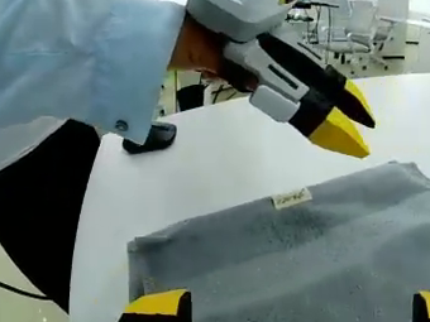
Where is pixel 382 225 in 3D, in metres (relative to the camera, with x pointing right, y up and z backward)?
(0.152, -0.060, -0.205)

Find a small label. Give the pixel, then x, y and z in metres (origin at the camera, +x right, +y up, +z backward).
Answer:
(291, 197), at (0.077, -0.037, -0.260)

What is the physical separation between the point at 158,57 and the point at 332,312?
227mm

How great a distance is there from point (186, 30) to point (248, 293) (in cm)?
20.7

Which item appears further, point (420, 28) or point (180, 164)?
point (420, 28)

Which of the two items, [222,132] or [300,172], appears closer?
[300,172]

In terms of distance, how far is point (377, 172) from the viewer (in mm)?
272

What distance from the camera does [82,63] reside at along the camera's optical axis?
0.168 m

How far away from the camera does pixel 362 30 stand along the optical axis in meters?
2.504

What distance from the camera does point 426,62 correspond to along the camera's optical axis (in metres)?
2.301

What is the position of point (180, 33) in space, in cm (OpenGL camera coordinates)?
(-3.2, 9.5, -18.5)

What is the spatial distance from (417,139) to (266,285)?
0.325m

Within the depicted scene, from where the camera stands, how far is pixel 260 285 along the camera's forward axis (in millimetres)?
195

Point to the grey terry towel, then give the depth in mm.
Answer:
(358, 274), 176 mm

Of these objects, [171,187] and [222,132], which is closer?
[171,187]

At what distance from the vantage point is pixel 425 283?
0.480ft

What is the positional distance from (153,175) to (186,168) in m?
0.049

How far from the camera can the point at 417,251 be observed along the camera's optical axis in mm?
171

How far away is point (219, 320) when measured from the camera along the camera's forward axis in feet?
0.586
